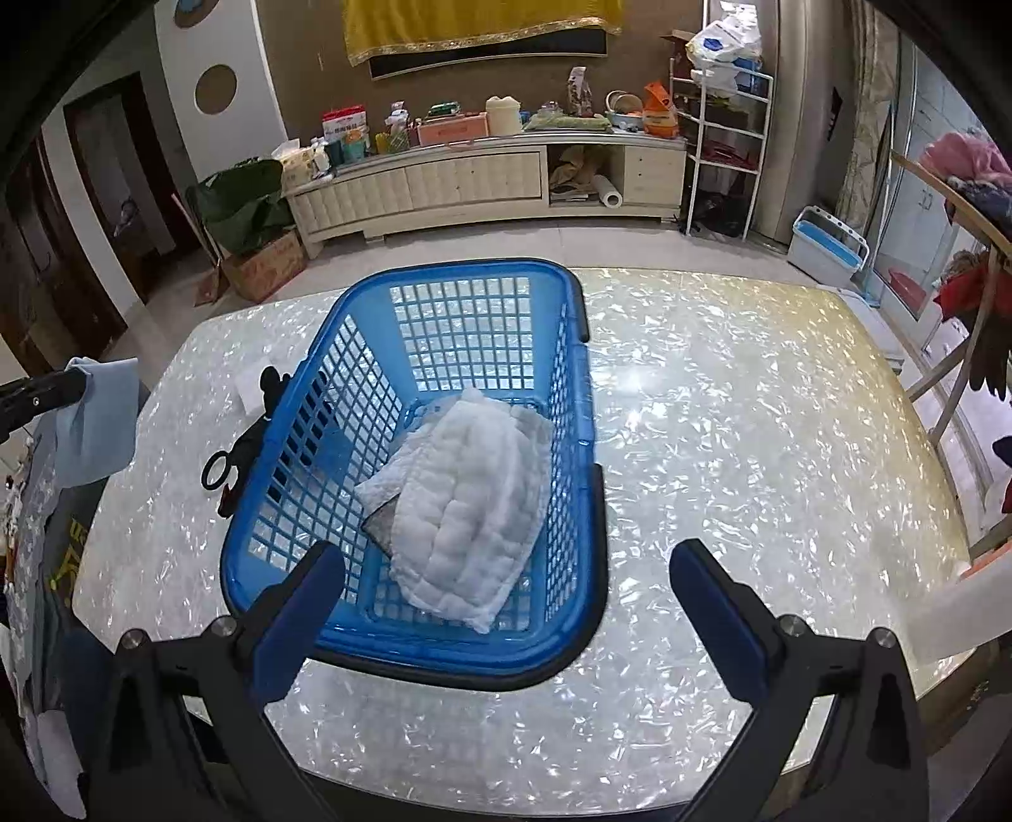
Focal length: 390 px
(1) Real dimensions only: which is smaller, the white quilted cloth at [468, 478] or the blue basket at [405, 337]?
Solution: the white quilted cloth
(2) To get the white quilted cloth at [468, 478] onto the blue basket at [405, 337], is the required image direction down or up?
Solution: up
